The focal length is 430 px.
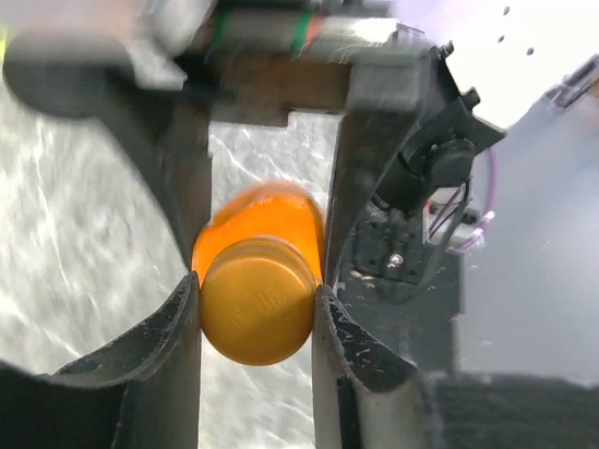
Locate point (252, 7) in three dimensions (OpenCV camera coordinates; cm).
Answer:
(-1.3, -5.8, 11.5)

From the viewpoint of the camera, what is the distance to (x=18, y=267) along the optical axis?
12.22 inches

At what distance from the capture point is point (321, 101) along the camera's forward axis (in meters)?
0.156

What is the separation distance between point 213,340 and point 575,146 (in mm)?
613

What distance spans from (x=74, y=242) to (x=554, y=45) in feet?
1.202

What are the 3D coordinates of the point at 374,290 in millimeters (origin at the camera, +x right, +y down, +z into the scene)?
(68, 60, 387)

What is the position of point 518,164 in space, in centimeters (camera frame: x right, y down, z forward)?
(26.7, -7.3, 53.2)

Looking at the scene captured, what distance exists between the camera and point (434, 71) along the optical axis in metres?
0.323

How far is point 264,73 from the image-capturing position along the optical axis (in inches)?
5.22

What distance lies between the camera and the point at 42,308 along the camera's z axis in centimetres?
30.1

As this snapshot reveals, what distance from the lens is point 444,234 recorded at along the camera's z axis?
0.423 metres

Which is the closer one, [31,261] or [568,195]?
[31,261]

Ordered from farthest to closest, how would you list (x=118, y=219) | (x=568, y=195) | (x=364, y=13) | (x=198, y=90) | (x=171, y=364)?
1. (x=568, y=195)
2. (x=118, y=219)
3. (x=198, y=90)
4. (x=364, y=13)
5. (x=171, y=364)

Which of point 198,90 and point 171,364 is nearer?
point 171,364

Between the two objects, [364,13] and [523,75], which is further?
[523,75]

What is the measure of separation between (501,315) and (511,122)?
19.2 cm

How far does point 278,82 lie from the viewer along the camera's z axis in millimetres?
139

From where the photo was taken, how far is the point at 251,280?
0.134 m

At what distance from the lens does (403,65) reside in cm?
11.3

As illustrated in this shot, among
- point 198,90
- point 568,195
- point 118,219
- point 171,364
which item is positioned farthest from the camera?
point 568,195

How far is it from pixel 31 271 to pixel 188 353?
0.279m

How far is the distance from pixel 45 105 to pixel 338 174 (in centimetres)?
34.4
